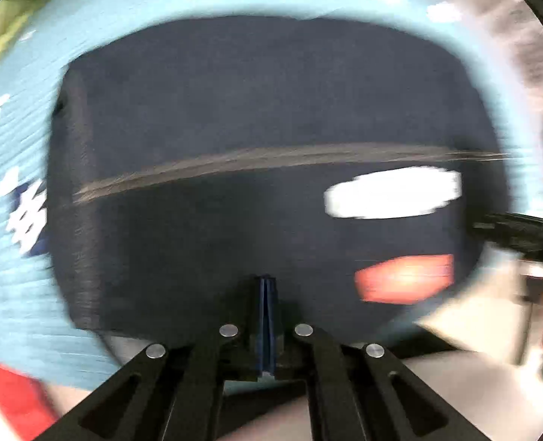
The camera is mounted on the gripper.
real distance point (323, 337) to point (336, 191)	8.3cm
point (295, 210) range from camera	12.9cm
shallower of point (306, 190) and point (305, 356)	point (305, 356)
